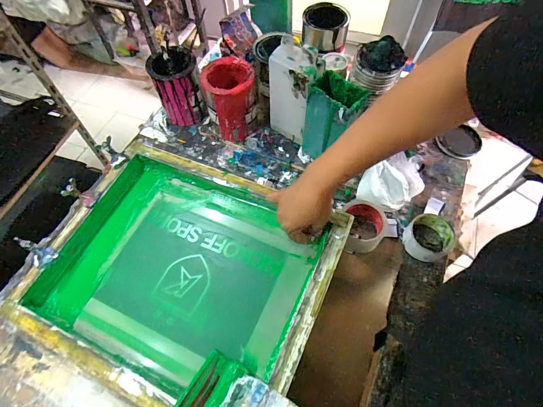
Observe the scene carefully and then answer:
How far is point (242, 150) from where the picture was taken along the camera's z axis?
28.91 inches

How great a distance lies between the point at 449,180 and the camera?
0.69m

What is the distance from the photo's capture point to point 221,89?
610 millimetres

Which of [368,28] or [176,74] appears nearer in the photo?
[176,74]

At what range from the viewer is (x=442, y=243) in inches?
24.24

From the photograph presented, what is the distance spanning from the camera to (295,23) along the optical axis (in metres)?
2.28

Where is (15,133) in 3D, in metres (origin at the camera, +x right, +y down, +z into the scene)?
(-0.991, -0.272, 1.210)

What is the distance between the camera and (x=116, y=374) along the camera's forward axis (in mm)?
476

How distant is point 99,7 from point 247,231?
1857 millimetres

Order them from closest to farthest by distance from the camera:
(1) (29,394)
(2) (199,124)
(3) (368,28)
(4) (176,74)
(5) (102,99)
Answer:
(1) (29,394) → (4) (176,74) → (2) (199,124) → (5) (102,99) → (3) (368,28)

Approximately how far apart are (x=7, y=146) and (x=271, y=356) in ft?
4.30

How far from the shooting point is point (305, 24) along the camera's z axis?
711 millimetres

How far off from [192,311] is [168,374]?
3.94 inches

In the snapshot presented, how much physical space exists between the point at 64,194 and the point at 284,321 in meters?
0.47

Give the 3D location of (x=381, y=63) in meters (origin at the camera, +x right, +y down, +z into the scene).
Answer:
(0.228, -0.292, 0.651)

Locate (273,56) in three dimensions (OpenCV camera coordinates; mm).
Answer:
(4, -273, 577)

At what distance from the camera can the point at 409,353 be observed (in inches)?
20.36

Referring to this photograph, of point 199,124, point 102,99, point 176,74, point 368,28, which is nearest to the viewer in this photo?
point 176,74

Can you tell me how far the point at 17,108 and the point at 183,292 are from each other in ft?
3.85

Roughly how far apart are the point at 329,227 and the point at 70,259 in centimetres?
53.3

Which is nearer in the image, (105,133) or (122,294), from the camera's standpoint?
(122,294)

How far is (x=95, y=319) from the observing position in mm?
553
